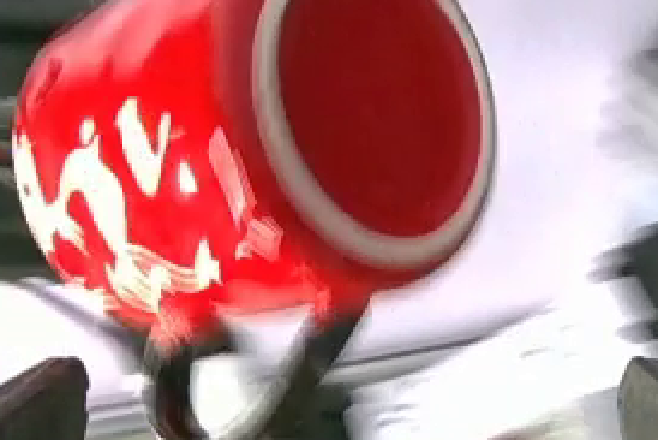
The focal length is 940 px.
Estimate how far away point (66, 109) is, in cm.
22.0
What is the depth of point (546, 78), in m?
0.855
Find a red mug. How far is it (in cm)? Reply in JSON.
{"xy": [260, 133], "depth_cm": 17.8}
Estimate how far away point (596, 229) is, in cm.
96.0
